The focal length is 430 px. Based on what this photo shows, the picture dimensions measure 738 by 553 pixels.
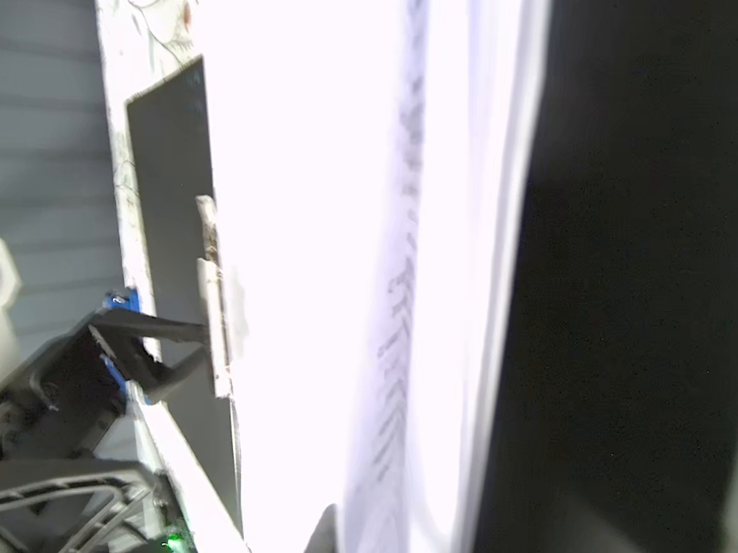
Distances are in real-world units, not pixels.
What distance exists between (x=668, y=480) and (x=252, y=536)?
0.287 m

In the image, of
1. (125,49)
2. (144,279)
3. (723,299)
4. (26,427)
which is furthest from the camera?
(144,279)

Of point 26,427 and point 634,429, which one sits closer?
point 634,429

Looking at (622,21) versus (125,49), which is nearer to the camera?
(622,21)

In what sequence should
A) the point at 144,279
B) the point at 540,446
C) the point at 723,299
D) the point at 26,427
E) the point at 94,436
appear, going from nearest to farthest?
1. the point at 723,299
2. the point at 540,446
3. the point at 26,427
4. the point at 94,436
5. the point at 144,279

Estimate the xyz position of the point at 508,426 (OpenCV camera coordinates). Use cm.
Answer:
(3.6, 3.6, 10.8)

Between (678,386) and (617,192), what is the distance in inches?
1.41

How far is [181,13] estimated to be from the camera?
0.272m

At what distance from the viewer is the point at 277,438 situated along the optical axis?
230 mm

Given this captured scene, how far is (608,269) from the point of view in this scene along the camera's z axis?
3.29 inches

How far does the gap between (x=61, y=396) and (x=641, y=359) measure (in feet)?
0.898

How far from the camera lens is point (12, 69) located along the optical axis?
513mm

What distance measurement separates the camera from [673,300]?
75 millimetres

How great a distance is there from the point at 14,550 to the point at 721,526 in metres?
0.246

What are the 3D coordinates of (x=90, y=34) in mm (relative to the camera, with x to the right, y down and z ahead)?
(-341, -279, 545)

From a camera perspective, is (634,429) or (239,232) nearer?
(634,429)

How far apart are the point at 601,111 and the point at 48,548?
252 millimetres

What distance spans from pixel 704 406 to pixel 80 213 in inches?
27.46

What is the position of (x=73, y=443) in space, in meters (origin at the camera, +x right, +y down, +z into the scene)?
(-0.164, 0.087, 0.243)

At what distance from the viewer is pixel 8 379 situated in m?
0.226

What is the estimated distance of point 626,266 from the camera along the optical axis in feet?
0.265

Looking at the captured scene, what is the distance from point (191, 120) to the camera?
28.0 cm

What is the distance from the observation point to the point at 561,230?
90mm
